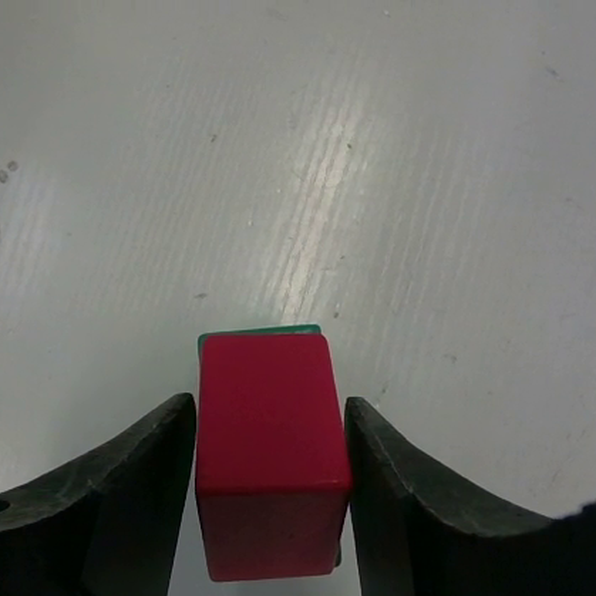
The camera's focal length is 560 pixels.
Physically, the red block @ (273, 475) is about 5.6 cm in length.
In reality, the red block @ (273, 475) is 2.9 cm wide.
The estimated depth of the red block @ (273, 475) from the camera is 10.6 cm.
